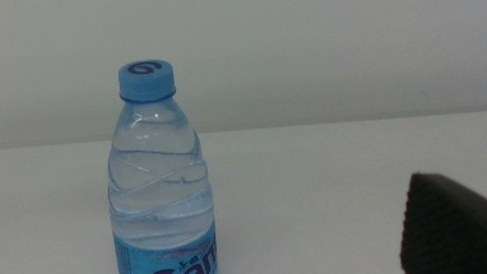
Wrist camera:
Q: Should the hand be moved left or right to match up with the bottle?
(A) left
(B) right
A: A
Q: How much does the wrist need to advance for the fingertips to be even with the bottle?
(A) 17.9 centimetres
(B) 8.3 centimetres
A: A
